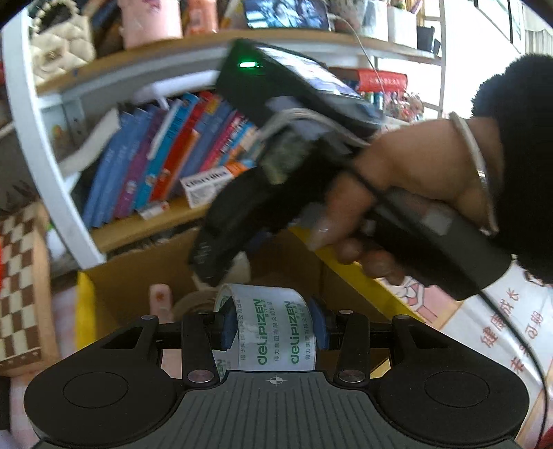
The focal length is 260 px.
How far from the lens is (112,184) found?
1.277 ft

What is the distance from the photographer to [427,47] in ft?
1.427

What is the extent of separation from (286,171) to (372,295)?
0.419 ft

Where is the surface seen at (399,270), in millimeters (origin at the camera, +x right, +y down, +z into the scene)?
(68, 18, 132)

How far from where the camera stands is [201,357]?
0.068 m

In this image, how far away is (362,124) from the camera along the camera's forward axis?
4.09 inches

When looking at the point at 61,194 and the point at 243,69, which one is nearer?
the point at 243,69

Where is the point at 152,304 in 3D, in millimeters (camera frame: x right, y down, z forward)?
(-137, 73, 255)

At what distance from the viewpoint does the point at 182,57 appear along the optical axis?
352mm

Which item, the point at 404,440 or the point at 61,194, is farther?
the point at 61,194

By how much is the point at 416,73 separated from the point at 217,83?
78.6 centimetres

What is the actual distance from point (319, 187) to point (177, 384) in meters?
0.109

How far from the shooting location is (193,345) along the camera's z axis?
0.074 meters

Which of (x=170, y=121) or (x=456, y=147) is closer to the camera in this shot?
(x=456, y=147)

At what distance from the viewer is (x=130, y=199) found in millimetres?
417

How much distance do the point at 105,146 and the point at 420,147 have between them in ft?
1.512

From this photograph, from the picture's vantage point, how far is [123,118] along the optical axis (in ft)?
1.128
